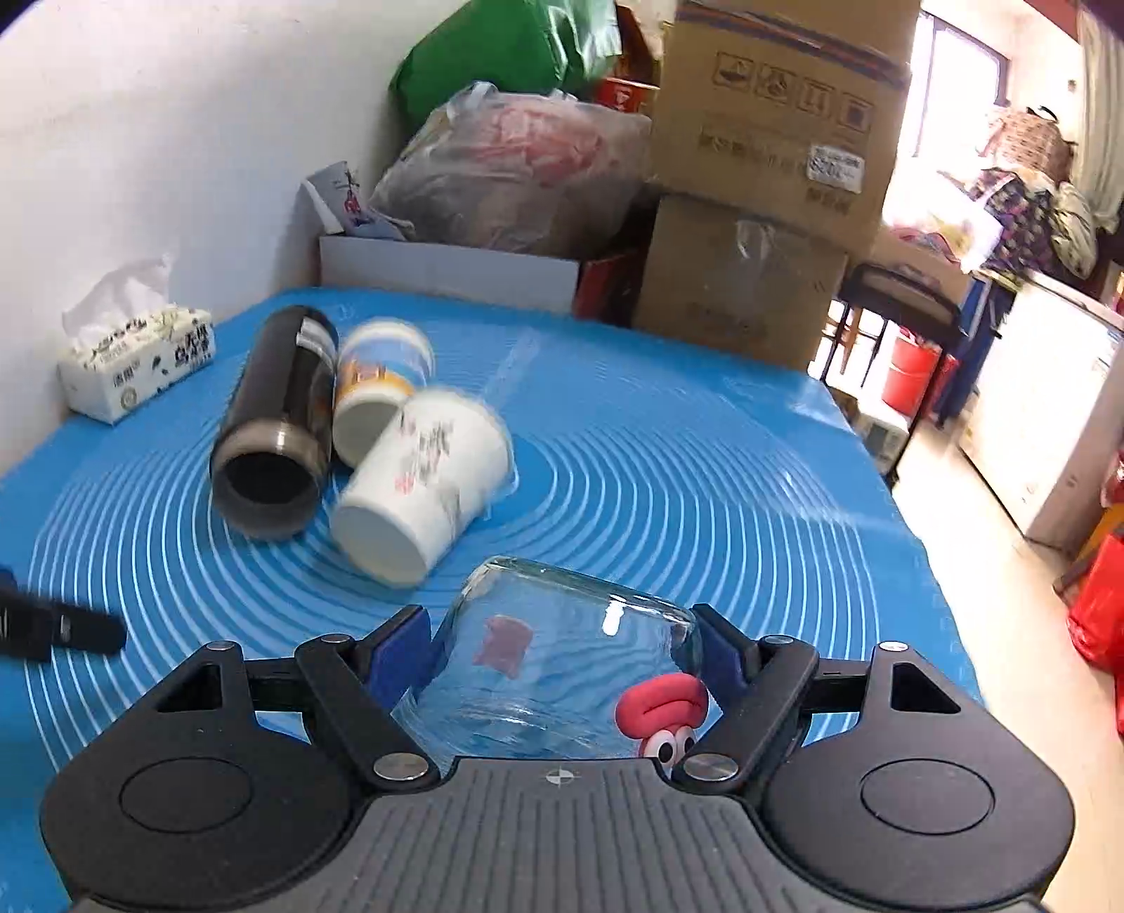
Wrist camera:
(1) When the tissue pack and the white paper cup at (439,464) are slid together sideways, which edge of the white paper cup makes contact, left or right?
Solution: Left.
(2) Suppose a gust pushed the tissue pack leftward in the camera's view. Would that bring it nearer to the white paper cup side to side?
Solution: No.
